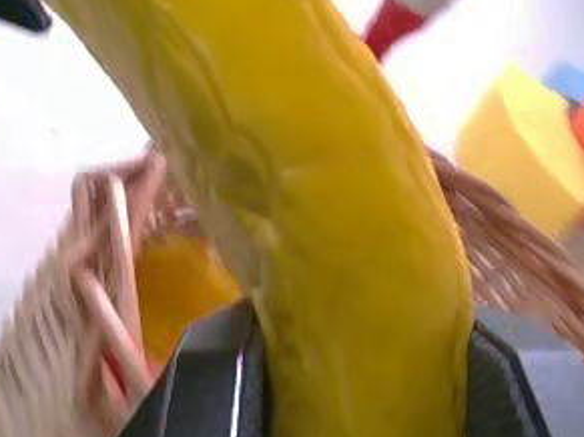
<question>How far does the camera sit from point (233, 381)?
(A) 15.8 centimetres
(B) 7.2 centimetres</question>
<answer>(B) 7.2 centimetres</answer>
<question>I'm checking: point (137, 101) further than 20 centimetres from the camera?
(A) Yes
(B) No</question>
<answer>(B) No</answer>
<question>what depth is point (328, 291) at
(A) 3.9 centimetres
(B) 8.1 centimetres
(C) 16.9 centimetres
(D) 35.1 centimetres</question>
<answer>(B) 8.1 centimetres</answer>
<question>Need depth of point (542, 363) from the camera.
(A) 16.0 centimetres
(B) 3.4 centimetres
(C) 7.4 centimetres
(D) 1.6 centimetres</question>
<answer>(C) 7.4 centimetres</answer>
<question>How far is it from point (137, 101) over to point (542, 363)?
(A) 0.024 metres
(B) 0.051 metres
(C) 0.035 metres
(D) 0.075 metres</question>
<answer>(B) 0.051 metres</answer>
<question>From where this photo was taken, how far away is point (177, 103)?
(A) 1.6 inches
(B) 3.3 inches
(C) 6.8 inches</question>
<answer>(B) 3.3 inches</answer>
